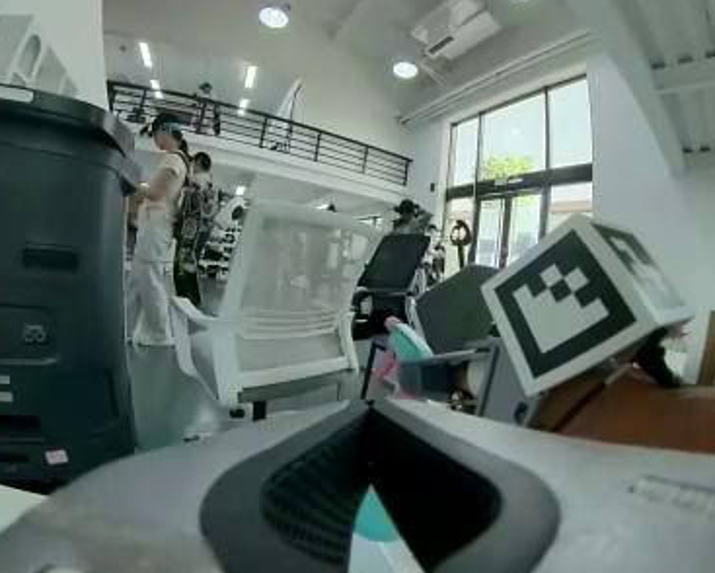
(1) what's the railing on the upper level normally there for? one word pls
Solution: safety
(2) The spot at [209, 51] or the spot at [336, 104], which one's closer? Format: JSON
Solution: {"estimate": "spot at [209, 51]"}
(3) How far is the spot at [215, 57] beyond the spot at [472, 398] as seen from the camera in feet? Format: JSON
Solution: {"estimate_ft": 12.9}
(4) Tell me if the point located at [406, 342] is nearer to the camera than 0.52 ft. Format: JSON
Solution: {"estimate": false}
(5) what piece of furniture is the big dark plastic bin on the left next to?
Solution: a white mesh-back chair
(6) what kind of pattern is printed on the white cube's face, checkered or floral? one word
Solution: checkered
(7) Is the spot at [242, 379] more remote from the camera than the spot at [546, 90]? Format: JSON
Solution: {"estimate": false}
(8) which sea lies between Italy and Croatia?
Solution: The Adriatic Sea lies between Italy and Croatia.
